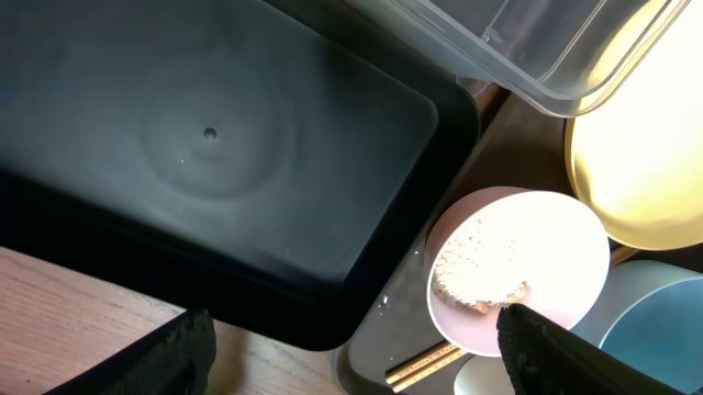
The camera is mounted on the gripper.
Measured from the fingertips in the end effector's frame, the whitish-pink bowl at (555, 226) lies 13.8 centimeters right, 5.2 centimeters down and 13.9 centimeters forward.
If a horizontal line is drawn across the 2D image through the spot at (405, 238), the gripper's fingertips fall below it.
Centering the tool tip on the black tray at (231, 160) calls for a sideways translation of 7.8 centimeters left.
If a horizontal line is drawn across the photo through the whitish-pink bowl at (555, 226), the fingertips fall below it.
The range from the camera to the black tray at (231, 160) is 22.6 centimeters.
